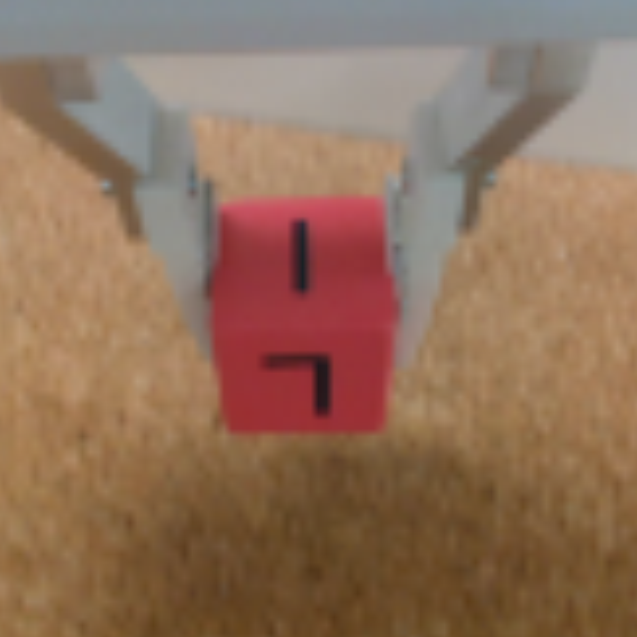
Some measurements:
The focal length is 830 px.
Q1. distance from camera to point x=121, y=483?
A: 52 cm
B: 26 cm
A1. B

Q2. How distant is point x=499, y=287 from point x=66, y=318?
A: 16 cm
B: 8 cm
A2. A

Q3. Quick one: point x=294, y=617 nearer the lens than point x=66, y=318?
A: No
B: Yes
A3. B

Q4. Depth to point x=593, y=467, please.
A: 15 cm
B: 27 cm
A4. B

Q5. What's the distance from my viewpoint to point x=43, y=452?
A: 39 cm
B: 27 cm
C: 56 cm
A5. B

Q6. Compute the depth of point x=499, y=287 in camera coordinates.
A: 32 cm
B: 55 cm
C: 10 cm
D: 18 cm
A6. A

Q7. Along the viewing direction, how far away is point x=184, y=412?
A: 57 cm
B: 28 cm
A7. B

